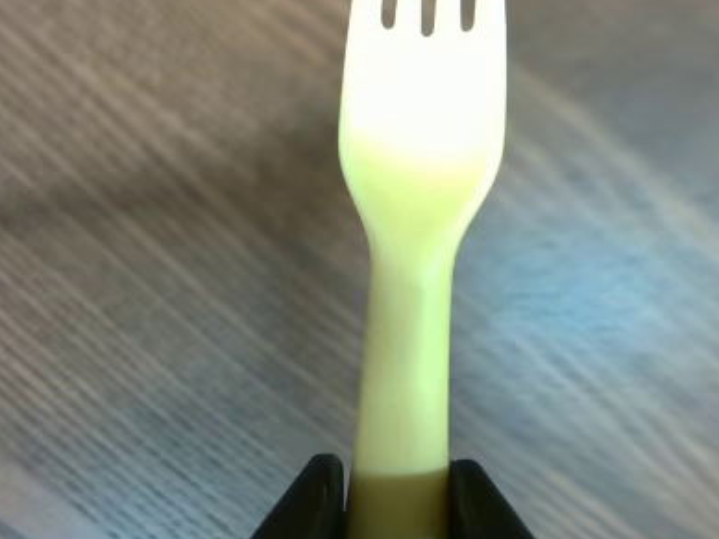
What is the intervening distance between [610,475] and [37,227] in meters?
0.16

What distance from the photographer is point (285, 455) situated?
0.506ft

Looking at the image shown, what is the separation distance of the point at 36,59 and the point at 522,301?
0.460 ft

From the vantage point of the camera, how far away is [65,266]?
15.8 centimetres

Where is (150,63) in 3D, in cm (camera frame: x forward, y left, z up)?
(15.8, 5.4, 5.3)

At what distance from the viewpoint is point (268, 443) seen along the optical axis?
6.09 inches

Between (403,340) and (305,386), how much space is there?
0.234ft

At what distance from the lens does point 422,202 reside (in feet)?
0.33

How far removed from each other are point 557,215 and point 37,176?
0.13 m

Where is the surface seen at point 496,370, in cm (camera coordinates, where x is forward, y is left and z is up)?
(15.3, -3.5, -2.6)

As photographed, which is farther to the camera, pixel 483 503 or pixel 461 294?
pixel 461 294

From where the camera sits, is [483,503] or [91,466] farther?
[91,466]

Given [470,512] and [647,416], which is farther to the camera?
[647,416]

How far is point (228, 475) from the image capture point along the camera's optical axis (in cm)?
15.5

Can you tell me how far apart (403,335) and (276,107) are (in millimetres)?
89

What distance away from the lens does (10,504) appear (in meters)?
0.16

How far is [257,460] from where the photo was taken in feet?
0.51

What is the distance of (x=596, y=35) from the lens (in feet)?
0.50

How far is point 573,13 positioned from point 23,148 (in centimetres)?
14.7

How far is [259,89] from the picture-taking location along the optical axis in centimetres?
15.7

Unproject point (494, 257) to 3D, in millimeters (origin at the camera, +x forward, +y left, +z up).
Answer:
(153, -35, 3)
